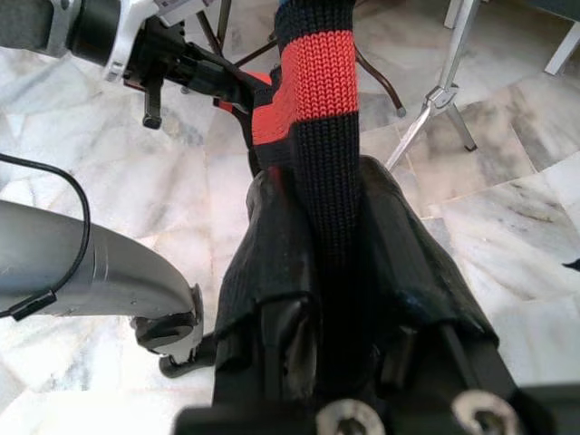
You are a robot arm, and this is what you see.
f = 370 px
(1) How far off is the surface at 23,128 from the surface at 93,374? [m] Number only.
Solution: 0.915
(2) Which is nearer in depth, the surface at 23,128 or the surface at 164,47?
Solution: surface at 164,47
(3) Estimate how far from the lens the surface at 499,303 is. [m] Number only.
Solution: 0.823
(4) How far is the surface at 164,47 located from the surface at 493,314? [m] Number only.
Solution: 0.851
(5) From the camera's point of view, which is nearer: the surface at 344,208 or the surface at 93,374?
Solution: surface at 344,208
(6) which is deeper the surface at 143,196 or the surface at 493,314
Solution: surface at 143,196
